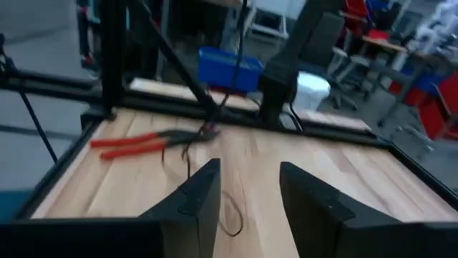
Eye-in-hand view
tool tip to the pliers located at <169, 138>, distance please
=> roughly 34.6 cm
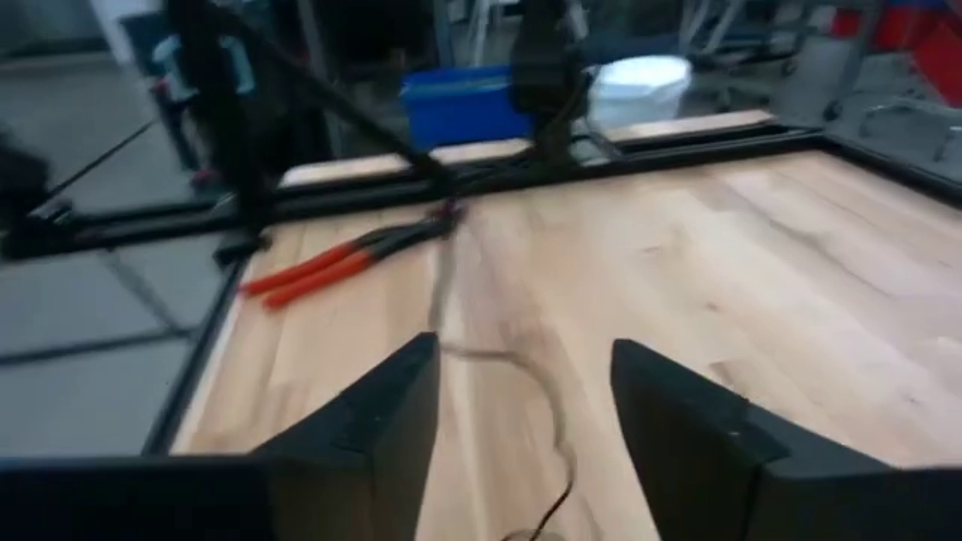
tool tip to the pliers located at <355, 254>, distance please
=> roughly 39.3 cm
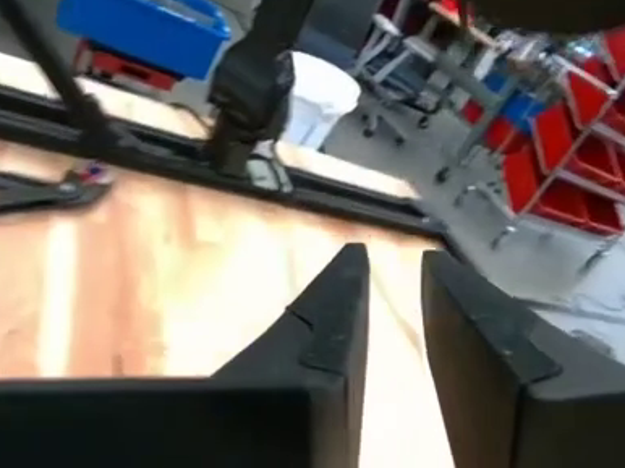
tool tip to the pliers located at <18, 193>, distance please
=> roughly 42.1 cm
